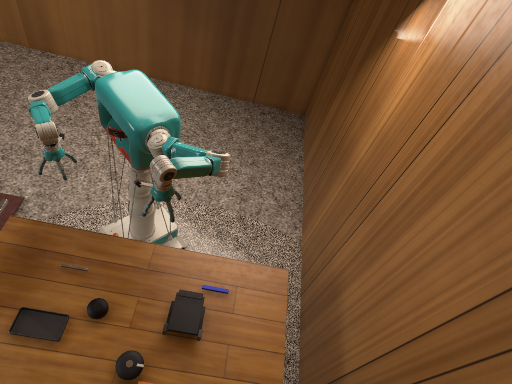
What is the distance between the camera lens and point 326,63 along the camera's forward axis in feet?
11.94

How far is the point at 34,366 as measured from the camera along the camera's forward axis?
1.44 m

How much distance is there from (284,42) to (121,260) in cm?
264.0

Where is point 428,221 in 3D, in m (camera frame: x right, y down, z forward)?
(0.657, 0.112, 1.398)

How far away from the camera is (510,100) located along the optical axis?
3.664 feet

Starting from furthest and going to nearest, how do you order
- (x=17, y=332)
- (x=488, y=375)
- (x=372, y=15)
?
(x=372, y=15) > (x=17, y=332) > (x=488, y=375)

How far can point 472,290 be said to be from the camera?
1103 mm

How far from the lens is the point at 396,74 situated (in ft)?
6.46

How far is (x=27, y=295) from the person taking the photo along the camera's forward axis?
1588 millimetres

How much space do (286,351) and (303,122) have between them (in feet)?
8.04

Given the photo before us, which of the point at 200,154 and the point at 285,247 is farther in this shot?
the point at 285,247

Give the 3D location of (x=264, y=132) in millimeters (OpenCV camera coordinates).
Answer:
(89, -623, 3846)

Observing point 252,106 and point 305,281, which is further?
point 252,106

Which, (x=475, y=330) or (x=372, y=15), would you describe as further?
(x=372, y=15)

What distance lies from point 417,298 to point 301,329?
1422mm

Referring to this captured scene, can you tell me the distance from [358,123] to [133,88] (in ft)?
4.63

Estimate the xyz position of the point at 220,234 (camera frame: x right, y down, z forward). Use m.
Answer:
(-0.289, 0.346, 2.991)

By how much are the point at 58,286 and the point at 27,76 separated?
2823mm

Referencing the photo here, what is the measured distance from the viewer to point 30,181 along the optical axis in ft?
9.51

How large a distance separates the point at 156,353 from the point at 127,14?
3.12m

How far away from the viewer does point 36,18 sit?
356.9cm

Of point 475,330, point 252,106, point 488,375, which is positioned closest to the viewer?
point 488,375

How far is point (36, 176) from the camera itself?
2.94 meters
